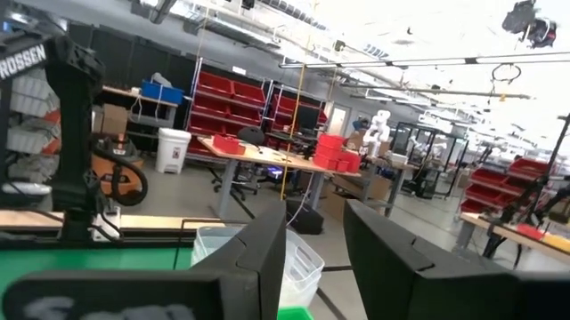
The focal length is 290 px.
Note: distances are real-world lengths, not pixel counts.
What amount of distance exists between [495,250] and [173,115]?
4.068 meters

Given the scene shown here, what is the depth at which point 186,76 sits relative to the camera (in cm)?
419.9

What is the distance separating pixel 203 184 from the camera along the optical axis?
3.834 meters

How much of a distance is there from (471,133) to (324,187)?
312.1cm

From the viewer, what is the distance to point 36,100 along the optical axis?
2.060m

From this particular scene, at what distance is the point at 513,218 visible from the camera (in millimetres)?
2345

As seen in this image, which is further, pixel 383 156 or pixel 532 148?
pixel 532 148

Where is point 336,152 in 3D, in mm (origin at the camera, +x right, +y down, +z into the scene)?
(525, -94, 3036)

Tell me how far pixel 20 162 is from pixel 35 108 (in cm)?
49.4

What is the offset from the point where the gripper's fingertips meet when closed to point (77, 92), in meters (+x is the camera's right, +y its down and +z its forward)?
(-0.385, -0.142, 0.402)

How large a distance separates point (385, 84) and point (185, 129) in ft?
11.713

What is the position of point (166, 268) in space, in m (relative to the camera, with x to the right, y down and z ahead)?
(-0.258, 0.229, 0.613)

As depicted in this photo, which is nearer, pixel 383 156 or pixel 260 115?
pixel 383 156

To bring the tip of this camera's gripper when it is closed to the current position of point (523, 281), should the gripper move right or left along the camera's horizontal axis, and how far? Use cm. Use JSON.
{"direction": "right", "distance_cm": 1.8}

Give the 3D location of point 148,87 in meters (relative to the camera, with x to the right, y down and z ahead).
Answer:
(-1.804, -0.966, 3.734)

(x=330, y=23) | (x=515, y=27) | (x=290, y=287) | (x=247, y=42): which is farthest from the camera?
(x=247, y=42)

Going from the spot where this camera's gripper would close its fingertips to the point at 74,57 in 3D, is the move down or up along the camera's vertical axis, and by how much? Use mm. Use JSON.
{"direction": "up", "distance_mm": 188}

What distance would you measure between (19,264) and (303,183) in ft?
10.874

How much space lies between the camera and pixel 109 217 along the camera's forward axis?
0.710 meters

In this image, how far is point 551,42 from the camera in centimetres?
324.8

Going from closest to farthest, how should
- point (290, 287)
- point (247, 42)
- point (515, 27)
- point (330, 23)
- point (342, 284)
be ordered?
point (290, 287) < point (342, 284) < point (515, 27) < point (330, 23) < point (247, 42)

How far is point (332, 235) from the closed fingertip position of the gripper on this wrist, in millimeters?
3299

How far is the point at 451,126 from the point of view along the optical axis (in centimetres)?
510.8

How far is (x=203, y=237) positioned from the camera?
47.7cm

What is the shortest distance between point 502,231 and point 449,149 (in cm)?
344.3

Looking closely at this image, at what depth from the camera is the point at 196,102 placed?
4144mm

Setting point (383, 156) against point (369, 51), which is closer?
point (383, 156)
